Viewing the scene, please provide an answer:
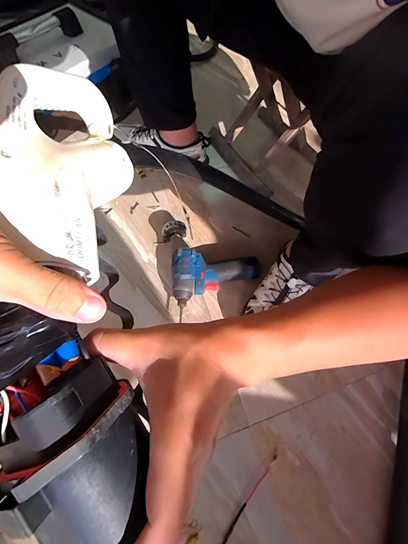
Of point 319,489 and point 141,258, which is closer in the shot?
point 319,489

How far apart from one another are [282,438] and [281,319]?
40.8 cm

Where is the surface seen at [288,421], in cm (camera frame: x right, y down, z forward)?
(15.5, 27.4, 50.7)

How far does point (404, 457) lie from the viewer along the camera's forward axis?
496 millimetres

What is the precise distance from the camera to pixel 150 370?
0.17m

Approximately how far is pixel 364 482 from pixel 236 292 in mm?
402

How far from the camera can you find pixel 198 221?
67.2cm

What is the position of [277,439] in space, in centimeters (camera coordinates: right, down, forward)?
(13.6, 30.9, 51.1)

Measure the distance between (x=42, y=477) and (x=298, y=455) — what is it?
50.6 cm

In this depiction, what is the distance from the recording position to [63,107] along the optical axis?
0.28 m

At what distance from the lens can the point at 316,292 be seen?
0.855 feet

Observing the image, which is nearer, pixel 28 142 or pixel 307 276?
pixel 28 142

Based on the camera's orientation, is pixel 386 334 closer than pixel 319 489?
Yes

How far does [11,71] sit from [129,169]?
12.0cm

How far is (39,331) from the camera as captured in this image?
5.86 inches

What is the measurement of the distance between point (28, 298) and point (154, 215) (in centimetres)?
56.7

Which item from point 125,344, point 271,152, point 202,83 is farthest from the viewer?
point 202,83

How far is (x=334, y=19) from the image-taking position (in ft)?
0.69

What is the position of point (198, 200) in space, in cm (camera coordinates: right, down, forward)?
(-1.6, -18.9, 70.2)

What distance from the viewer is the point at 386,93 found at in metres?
0.18

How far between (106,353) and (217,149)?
2.439 ft

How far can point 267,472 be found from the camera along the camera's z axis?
478mm

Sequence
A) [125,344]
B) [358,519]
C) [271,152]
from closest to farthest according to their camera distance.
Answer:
[125,344] → [358,519] → [271,152]
